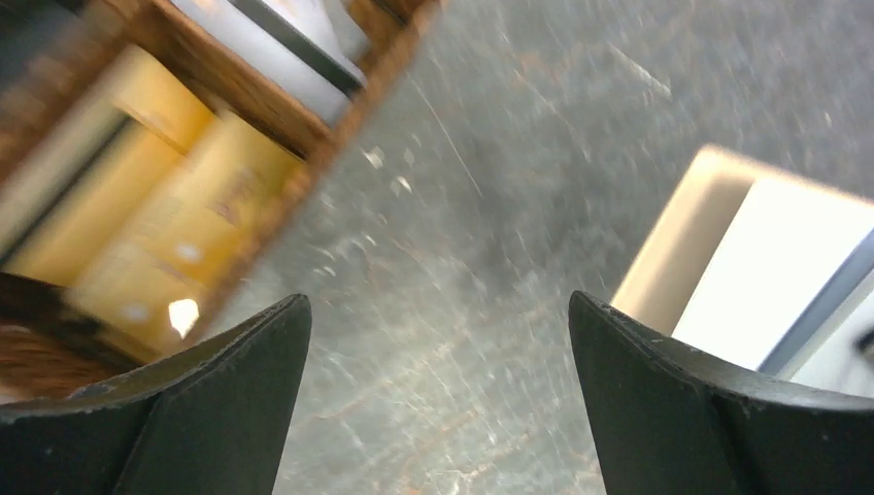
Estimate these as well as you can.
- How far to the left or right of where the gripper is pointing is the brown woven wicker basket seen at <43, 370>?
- Around 16 cm to the left.
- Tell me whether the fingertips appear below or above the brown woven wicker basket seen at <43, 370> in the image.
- The fingertips appear above the brown woven wicker basket seen at <43, 370> in the image.
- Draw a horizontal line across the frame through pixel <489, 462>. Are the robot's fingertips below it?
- No.
